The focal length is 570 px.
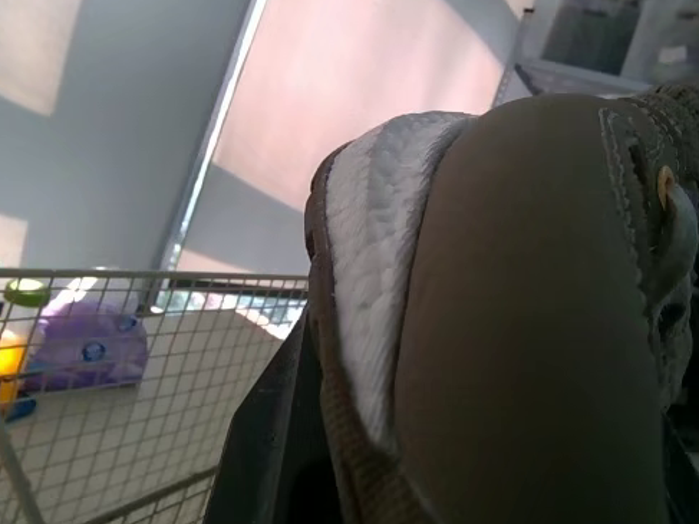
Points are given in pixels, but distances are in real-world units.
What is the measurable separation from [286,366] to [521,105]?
49 mm

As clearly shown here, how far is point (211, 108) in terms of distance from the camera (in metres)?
1.02

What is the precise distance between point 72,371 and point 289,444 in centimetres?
52.6

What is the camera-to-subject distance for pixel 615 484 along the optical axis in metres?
0.06

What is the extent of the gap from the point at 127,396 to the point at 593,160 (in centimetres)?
57.9

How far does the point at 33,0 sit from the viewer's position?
75.1cm

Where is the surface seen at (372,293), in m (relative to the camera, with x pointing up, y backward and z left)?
(-0.004, -0.065, -0.003)

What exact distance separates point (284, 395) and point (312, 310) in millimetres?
10

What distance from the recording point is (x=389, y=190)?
0.238 feet

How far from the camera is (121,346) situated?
56.9cm

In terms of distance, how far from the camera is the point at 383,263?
0.219 feet

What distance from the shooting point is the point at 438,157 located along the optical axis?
77 mm

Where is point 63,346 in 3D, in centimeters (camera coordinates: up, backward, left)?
(-7.7, -52.4, 25.9)

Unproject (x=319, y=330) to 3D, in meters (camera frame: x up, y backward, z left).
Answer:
(-0.008, -0.067, 0.003)

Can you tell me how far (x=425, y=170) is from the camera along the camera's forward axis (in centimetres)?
7.5

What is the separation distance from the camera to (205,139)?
1.03 metres
